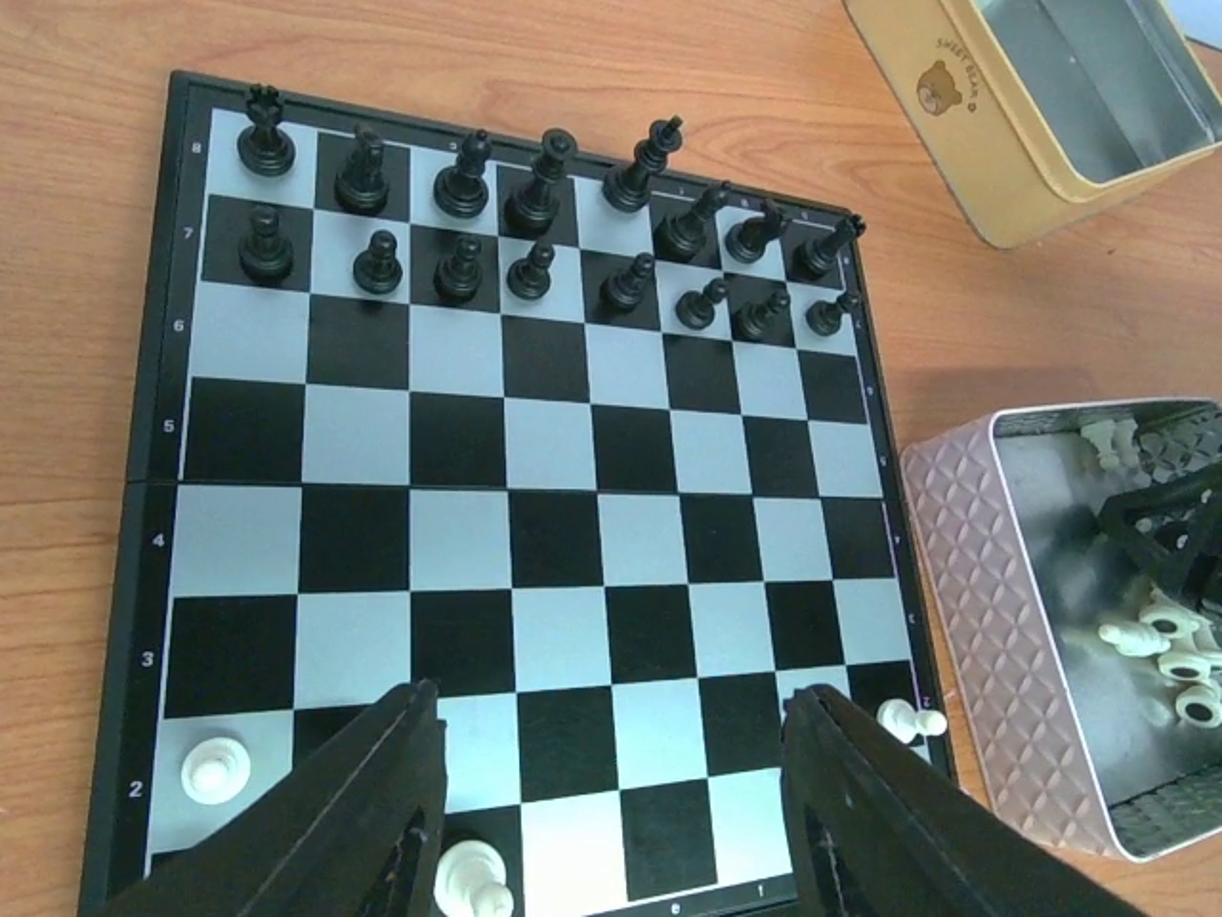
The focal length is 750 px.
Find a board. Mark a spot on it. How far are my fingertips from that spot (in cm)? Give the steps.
Where the fingertips would meet: at (615, 734), depth: about 9.5 cm
Board: at (621, 526), depth: about 25.7 cm
Ahead = object depth - fingertip depth = 25.7 - 9.5 = 16.2 cm
Right of the fingertips: about 0.4 cm
Down from the fingertips: about -1.2 cm
Total distance = sqrt(ahead^2 + right^2 + down^2) = sqrt(16.2^2 + 0.4^2 + (-1.2)^2) = 16.2 cm
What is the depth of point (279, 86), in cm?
27.5
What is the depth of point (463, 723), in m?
0.219
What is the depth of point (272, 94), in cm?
22.4
